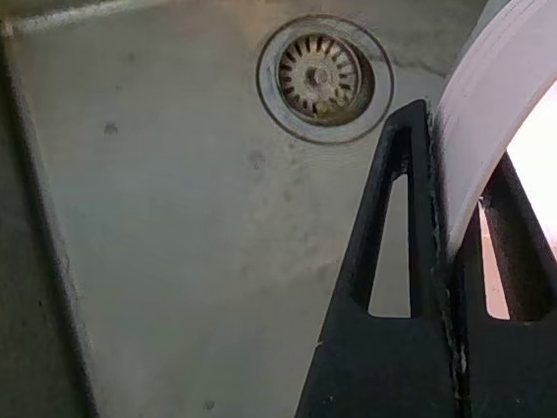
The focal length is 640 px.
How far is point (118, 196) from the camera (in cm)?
48.2
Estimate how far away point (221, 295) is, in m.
0.48
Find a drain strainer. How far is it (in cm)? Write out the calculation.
Location: (325, 78)
Edge pixels: (257, 79), (391, 79)
Span in the image = 391 - 257 = 134 px
Physical span ~ 11.3 cm
Distance = focal length * physical span / span in the image = 640 * 11.3 / 134 = 54.0 cm
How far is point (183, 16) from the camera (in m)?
0.53
